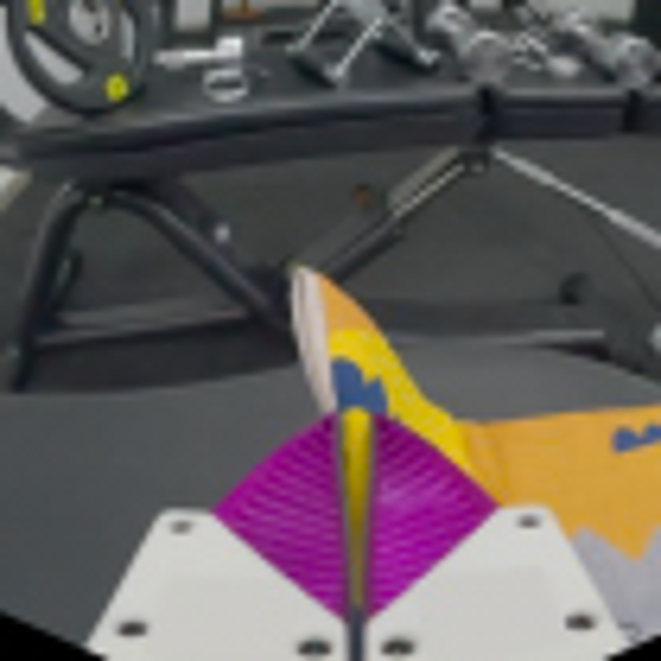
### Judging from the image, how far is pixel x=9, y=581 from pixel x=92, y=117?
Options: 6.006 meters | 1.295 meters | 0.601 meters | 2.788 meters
0.601 meters

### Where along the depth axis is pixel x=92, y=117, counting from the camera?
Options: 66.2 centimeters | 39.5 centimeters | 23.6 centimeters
66.2 centimeters

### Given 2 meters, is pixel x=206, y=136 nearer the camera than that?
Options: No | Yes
Yes

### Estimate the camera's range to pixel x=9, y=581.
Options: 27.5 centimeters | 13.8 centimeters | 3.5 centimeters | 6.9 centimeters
27.5 centimeters

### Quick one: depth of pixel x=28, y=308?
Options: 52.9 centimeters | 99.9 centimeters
99.9 centimeters

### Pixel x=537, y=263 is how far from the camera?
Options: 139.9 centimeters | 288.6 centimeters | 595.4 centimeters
139.9 centimeters

